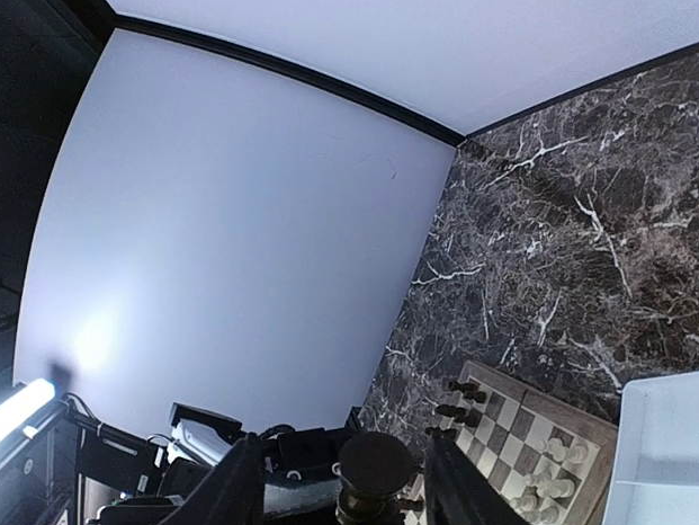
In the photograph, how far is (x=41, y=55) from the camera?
2.157 metres

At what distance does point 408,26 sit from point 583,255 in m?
0.434

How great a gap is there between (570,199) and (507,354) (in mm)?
216

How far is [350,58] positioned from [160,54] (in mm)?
480

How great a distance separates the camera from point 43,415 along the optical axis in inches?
25.96

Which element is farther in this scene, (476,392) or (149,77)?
(149,77)

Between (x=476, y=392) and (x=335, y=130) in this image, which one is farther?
(x=335, y=130)

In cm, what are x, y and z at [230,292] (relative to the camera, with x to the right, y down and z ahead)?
(-27.4, 6.9, 85.8)

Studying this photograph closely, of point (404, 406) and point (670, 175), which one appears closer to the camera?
point (670, 175)

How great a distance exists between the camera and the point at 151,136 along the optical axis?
0.791 m

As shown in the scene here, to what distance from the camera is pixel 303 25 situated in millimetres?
632

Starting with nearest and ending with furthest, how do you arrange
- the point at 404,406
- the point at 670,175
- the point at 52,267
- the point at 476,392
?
the point at 670,175, the point at 476,392, the point at 404,406, the point at 52,267

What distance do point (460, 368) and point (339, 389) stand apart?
0.444m

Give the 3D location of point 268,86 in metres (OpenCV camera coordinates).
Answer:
(-0.191, -0.417, 0.835)

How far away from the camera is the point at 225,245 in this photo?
33.37 inches

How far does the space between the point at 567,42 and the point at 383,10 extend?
282mm

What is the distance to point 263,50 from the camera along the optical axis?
30.92 inches

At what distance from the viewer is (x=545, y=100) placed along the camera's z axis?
0.561 m

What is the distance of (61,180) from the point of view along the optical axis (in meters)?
0.751

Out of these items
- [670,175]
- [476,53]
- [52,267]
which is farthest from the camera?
[52,267]

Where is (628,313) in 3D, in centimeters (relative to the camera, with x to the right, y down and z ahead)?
(26.8, 4.9, 30.2)

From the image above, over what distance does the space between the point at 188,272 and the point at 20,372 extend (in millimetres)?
600

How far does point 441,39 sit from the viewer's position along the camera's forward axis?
53.6cm
